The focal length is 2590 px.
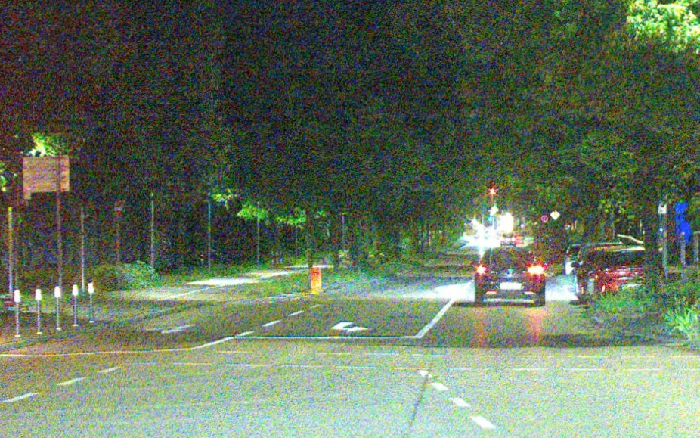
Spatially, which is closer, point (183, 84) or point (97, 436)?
point (97, 436)

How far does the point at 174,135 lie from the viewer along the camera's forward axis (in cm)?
6955

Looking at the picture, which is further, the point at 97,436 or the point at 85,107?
the point at 85,107

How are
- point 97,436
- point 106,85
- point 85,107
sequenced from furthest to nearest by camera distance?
1. point 106,85
2. point 85,107
3. point 97,436

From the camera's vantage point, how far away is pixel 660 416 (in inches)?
910

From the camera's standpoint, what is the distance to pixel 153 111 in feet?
225

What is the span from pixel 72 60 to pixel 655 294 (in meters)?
15.3

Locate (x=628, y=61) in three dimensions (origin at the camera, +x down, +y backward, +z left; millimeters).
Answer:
(-2419, -40073, -4318)

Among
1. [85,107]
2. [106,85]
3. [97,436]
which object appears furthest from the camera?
[106,85]

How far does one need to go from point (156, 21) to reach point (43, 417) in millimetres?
46298

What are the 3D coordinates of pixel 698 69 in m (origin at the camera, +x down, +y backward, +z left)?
(-2.41, -42.21, -5.69)

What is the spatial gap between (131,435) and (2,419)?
206 centimetres

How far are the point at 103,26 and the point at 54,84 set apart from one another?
5.77 feet

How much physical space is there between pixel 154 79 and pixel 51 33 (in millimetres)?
9320

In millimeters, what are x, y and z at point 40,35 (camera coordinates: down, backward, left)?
(-4230, -60484, 7183)

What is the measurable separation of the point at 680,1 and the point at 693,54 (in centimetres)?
502

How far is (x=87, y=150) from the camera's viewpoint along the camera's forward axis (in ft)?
203

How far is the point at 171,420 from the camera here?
73.2 feet

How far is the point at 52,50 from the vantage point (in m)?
62.6

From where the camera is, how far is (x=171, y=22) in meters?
68.1

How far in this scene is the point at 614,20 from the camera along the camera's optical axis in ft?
141

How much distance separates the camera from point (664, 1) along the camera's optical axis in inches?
1510
